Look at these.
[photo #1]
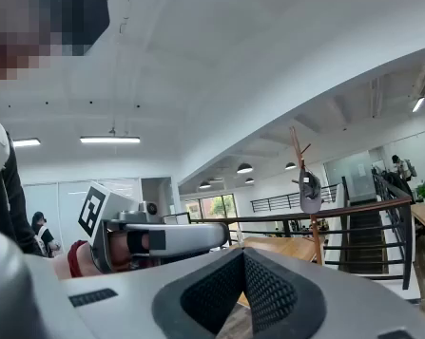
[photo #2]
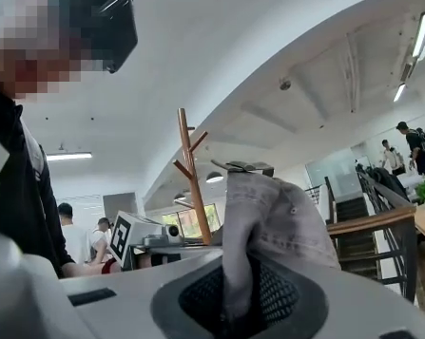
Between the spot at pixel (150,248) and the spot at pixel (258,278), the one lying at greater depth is the spot at pixel (150,248).
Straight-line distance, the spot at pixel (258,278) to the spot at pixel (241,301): two centimetres.
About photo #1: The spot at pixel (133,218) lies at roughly seventeen centimetres from the camera.
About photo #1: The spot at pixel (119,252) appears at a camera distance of sixteen centimetres.
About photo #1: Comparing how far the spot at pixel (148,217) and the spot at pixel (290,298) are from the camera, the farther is the spot at pixel (148,217).
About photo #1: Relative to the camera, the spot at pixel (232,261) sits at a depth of eight centimetres.
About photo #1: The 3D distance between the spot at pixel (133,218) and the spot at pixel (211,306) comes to fourteen centimetres.
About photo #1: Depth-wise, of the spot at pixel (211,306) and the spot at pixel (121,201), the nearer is the spot at pixel (211,306).
